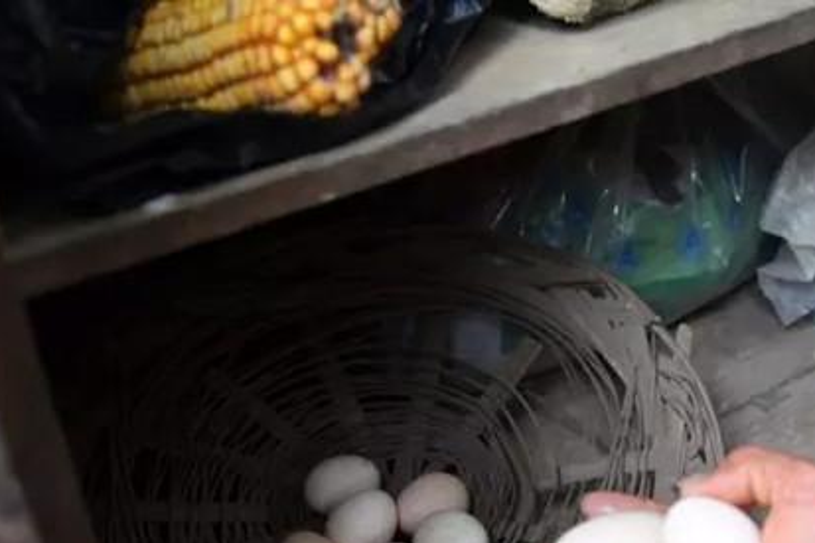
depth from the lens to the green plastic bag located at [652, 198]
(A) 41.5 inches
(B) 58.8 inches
(B) 58.8 inches
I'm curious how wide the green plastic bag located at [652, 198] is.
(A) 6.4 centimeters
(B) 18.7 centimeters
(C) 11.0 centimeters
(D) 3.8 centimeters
(B) 18.7 centimeters
